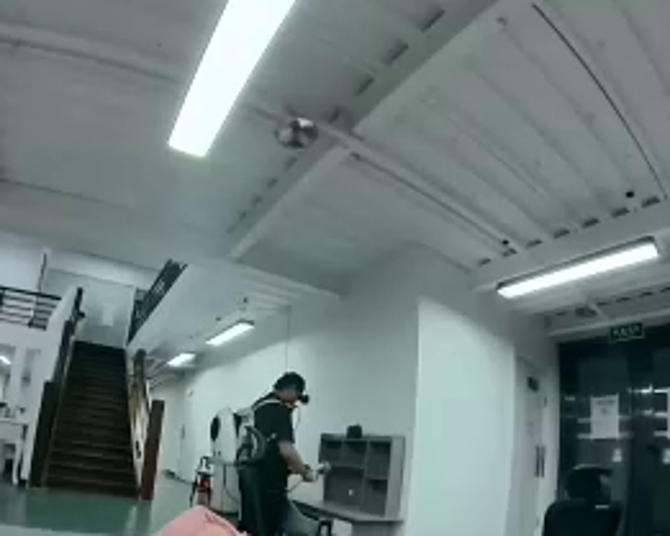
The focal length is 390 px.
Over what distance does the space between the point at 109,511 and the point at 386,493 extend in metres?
2.509

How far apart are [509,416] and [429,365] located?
1229 mm

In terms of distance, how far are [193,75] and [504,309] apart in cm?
352.6

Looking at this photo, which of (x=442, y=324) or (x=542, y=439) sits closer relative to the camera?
(x=442, y=324)

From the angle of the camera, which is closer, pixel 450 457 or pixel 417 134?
pixel 417 134

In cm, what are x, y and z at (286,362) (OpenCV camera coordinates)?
(-53.0, 107.0, 439.6)

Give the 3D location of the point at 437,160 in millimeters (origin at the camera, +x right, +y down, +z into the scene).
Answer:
(632, -665, 2573)

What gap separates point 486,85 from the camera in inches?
81.00

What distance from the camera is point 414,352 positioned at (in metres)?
3.018

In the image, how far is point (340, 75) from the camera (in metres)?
2.028

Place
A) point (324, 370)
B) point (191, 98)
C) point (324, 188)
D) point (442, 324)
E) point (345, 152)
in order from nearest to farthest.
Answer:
point (191, 98), point (345, 152), point (324, 188), point (442, 324), point (324, 370)

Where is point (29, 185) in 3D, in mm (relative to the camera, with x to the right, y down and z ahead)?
(-2210, -795, 2461)

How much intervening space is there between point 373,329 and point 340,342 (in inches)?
17.40

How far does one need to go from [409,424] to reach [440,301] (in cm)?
106.3

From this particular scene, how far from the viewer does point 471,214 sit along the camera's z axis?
2986mm

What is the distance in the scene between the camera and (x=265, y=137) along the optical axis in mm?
2391

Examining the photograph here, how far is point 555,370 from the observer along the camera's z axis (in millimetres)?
4567

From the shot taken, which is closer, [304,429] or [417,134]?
[417,134]

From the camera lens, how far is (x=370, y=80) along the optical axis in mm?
2064

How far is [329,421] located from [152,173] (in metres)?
2.575

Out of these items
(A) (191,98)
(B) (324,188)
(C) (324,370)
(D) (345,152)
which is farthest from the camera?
(C) (324,370)

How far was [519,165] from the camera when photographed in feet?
8.371

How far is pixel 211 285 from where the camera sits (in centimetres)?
422.8
